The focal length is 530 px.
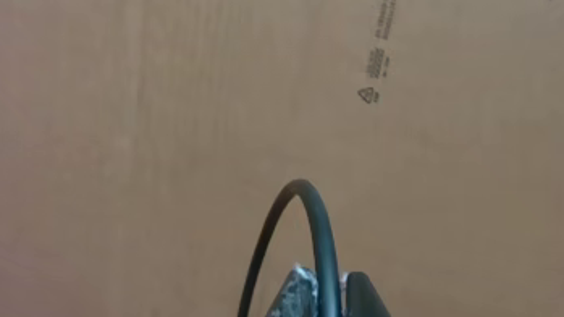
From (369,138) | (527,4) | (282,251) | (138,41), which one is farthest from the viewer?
(282,251)

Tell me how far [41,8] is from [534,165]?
1.283 ft

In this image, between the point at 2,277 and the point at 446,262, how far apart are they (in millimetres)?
425

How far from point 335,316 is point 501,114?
0.992 ft

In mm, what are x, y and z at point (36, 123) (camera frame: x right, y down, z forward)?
(-207, -31, 470)

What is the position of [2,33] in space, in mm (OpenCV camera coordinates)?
(-227, -103, 444)

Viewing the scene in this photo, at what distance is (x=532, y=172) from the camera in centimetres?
35.0

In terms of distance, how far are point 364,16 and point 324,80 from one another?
5.5 cm

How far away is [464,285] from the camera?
0.40 m

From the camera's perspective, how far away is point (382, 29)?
34.7 cm

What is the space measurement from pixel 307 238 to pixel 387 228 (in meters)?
0.07

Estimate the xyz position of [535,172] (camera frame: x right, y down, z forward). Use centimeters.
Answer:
(17.6, 1.0, 34.9)

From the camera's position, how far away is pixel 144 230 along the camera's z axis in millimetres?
479

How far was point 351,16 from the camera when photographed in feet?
1.15

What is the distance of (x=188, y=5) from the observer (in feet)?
1.26

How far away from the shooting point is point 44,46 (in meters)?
0.44

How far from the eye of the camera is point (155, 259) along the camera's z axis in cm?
48.6

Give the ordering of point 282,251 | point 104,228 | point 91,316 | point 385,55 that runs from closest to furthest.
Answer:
point 385,55 → point 282,251 → point 104,228 → point 91,316

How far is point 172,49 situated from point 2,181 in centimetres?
22.2

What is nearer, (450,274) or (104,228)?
(450,274)

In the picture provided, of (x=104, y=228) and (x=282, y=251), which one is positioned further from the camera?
(x=104, y=228)

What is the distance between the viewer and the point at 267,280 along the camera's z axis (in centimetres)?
45.9

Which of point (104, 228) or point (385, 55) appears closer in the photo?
point (385, 55)
